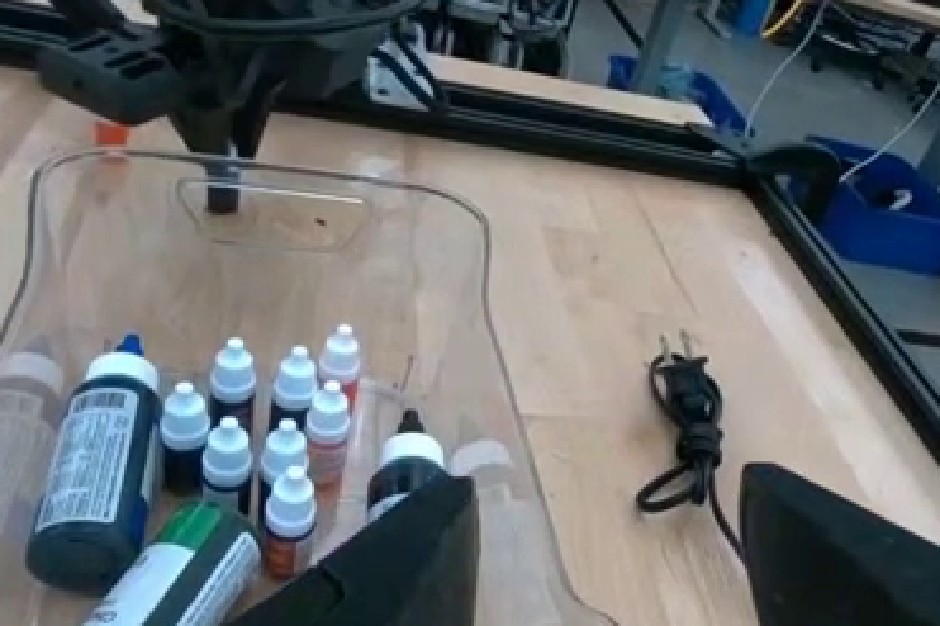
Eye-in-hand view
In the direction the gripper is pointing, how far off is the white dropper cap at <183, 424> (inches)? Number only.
7.2
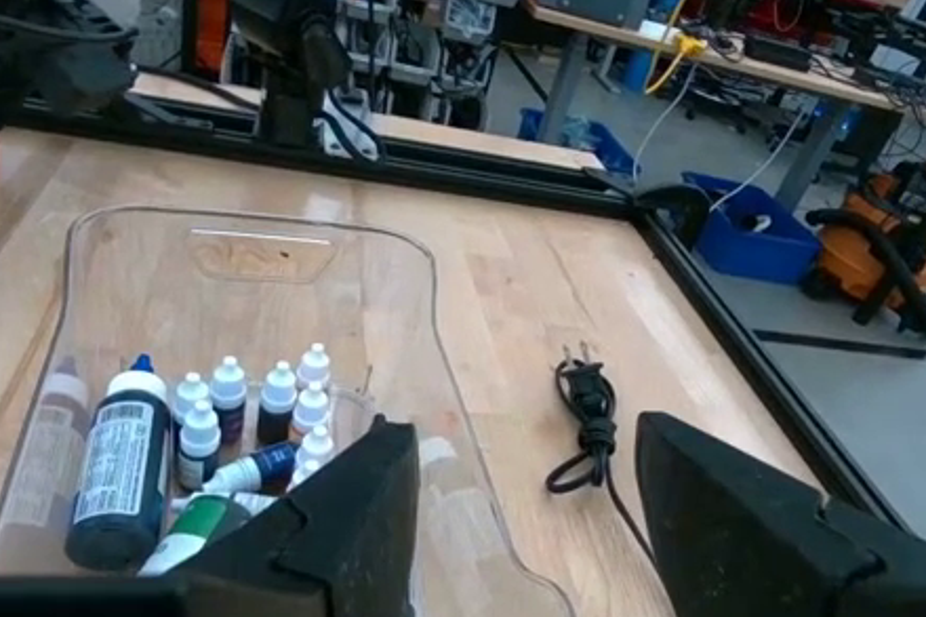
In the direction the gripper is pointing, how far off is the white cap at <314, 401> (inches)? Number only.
7.9
